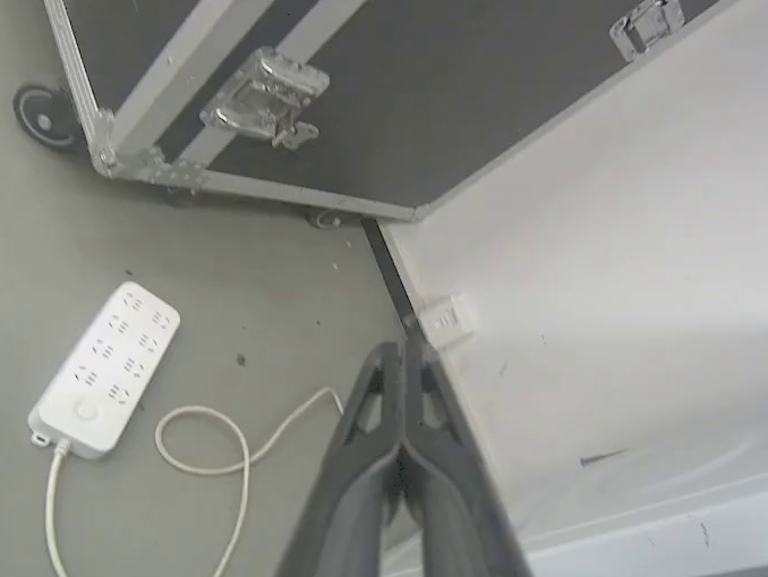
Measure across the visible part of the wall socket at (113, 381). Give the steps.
Real size ≈ 9.7 cm
Opposite edges: (72, 353), (140, 399)
Size in the image = sqrt((140 - 72)^2 + (399 - 353)^2) = 82 px
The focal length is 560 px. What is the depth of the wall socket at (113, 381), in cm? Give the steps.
Distance = focal length * real size / size in the image = 560 * 9.7 / 82 = 66.2 cm
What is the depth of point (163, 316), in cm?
79.8
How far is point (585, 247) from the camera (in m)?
1.066
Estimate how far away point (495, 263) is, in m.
1.214
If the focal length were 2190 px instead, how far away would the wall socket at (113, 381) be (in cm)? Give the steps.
Distance = focal length * real size / size in the image = 2190 * 9.7 / 82 = 259.1 cm
